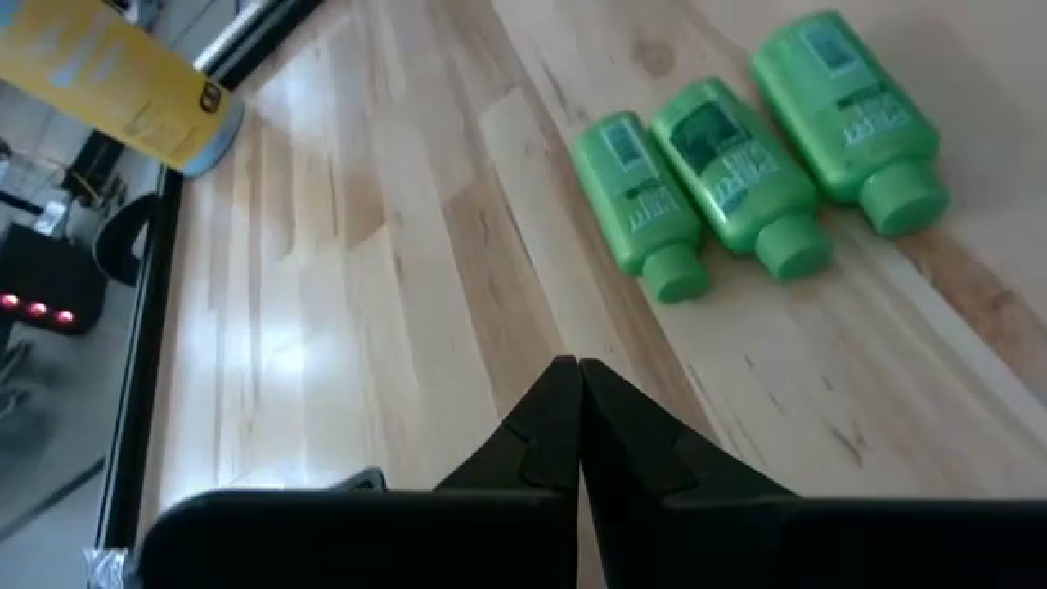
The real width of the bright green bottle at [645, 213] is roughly 3.6 cm.
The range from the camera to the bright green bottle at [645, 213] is 21.9 cm.
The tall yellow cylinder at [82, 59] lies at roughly 46.6 cm from the camera.
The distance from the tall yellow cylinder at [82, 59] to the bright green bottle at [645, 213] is 53.8 cm.
